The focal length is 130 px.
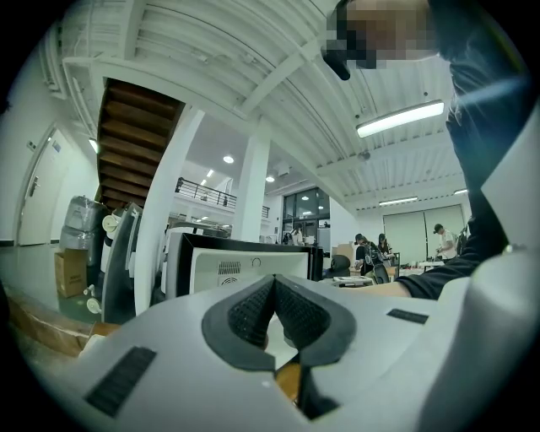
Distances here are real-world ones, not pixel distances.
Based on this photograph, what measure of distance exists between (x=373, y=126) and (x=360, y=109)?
0.369 m

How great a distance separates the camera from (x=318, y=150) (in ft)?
7.107

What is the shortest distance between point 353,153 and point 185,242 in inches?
109.87

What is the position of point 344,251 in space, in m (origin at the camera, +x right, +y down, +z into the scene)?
(3.126, 1.592, 4.966)

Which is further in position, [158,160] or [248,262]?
[158,160]

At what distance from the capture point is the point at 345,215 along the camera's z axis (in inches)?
206.72

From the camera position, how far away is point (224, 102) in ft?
3.847

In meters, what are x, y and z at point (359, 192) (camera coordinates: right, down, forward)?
(2.745, -0.681, 3.557)

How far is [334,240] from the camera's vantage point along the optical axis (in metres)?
5.389

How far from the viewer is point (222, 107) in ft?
3.923

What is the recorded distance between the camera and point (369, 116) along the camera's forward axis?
1.250 metres

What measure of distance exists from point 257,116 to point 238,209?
1371 mm

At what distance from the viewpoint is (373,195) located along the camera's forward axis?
10.693 feet

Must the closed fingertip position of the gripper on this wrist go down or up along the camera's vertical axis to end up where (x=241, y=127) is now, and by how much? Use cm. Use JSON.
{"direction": "up", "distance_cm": 120.9}

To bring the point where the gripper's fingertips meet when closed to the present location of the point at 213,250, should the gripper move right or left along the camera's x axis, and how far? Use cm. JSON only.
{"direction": "left", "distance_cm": 11.4}

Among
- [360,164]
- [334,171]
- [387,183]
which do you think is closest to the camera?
[360,164]

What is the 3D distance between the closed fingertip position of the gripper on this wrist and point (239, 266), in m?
0.415

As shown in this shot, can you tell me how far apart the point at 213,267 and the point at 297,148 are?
7.496 ft

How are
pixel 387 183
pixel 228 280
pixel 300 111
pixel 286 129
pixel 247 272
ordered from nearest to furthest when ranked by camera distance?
pixel 228 280 < pixel 247 272 < pixel 300 111 < pixel 286 129 < pixel 387 183

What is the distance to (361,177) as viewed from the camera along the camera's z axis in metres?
2.734

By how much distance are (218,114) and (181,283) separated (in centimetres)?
181.7

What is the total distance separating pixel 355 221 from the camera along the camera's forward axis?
4951 millimetres

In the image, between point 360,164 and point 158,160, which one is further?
point 360,164

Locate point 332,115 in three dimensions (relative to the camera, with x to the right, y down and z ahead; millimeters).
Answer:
(837, -1374, 1402)

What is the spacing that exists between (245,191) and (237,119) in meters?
0.990

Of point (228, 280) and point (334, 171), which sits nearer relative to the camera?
point (228, 280)

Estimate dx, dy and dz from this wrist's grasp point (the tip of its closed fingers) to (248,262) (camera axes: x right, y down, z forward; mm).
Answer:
(-106, 148, 394)
